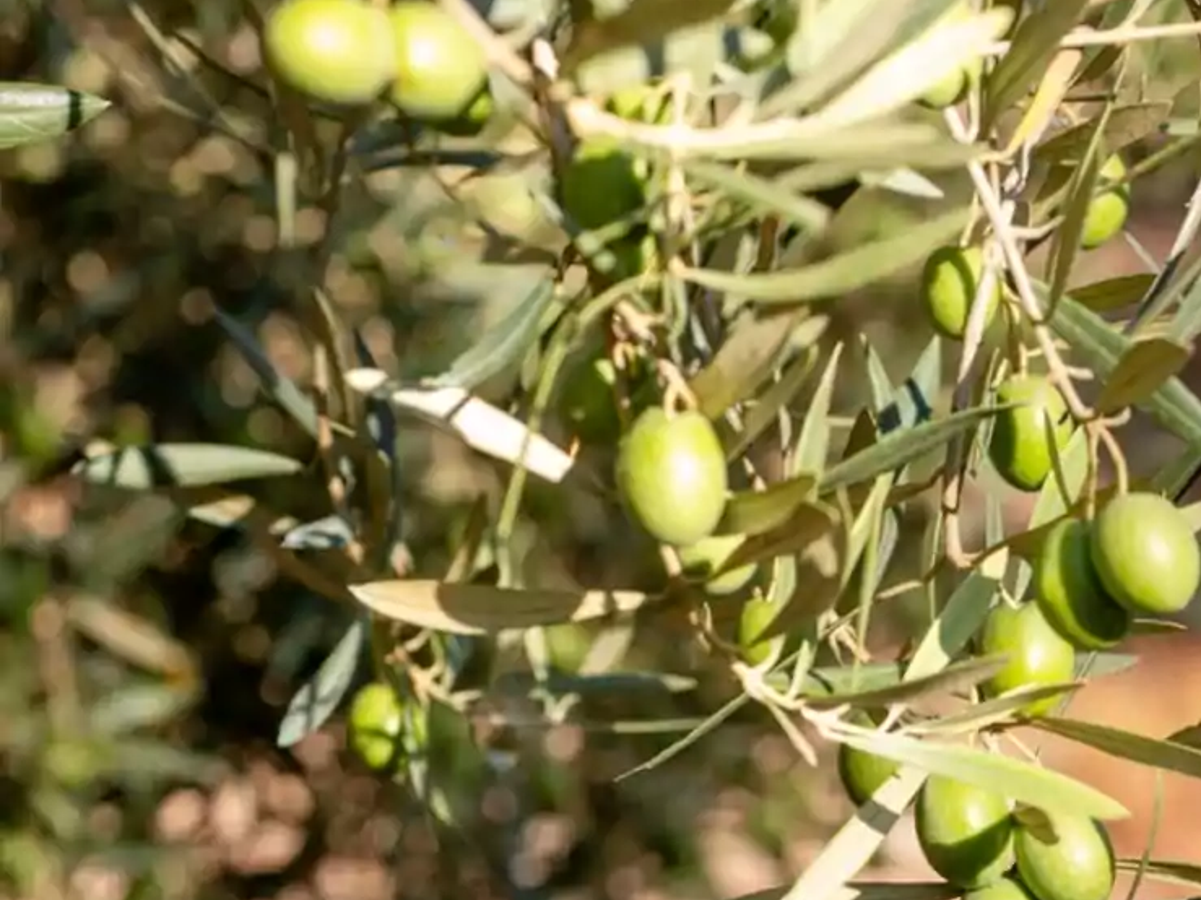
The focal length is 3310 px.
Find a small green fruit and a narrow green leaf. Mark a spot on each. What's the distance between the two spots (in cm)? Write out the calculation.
Small green fruit: at (673, 475), depth ≈ 52.0 cm
Narrow green leaf: at (831, 267), depth ≈ 52.9 cm
Offset across the image ≈ 4.1 cm
Depth offset = 52.9 - 52.0 = 0.9 cm
Distance = sqrt(offset across the image^2 + depth offset^2) = sqrt(4.1^2 + 0.9^2) = 4.2 cm
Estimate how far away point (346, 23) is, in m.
0.507
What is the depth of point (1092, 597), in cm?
56.4
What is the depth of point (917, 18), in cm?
52.7
